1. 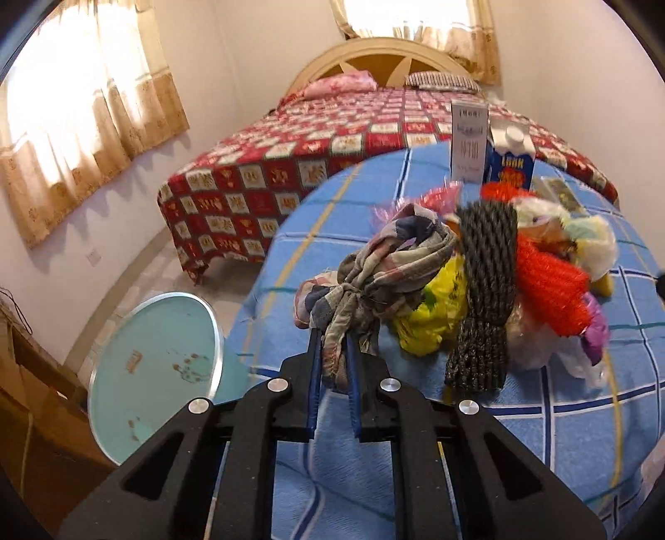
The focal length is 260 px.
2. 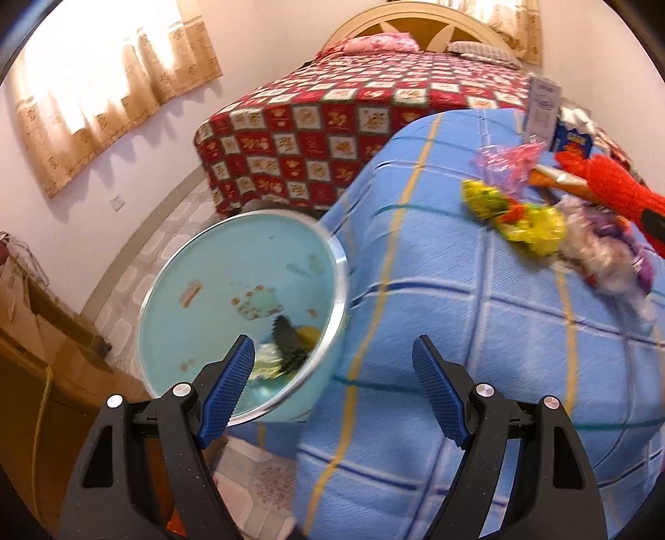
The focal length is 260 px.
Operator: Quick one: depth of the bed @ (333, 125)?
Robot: 0.643 meters
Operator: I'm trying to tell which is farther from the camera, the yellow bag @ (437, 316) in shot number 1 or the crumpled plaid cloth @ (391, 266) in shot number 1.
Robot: the yellow bag
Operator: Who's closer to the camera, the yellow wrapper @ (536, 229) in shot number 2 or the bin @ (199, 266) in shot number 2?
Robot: the yellow wrapper
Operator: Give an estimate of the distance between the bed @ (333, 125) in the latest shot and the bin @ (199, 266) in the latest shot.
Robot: 0.572 meters
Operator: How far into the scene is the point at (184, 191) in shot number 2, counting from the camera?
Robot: 1.566 meters
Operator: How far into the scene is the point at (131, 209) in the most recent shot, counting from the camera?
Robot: 1.193 meters
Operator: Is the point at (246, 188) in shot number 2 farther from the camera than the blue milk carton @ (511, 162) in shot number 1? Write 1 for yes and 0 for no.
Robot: 1
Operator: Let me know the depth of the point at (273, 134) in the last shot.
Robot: 0.729 meters
